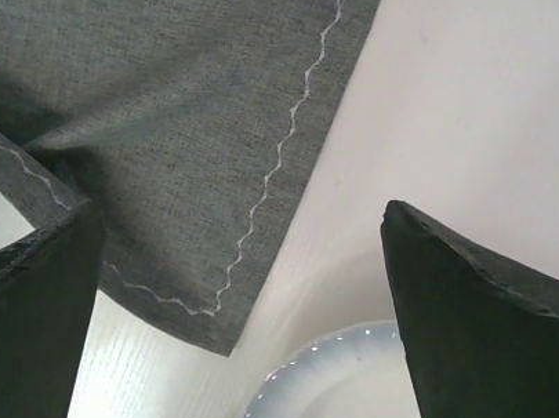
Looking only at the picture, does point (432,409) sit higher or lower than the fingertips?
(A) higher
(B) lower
B

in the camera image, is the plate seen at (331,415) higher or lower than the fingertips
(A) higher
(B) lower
B

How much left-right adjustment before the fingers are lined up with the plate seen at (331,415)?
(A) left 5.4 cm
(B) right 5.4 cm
B

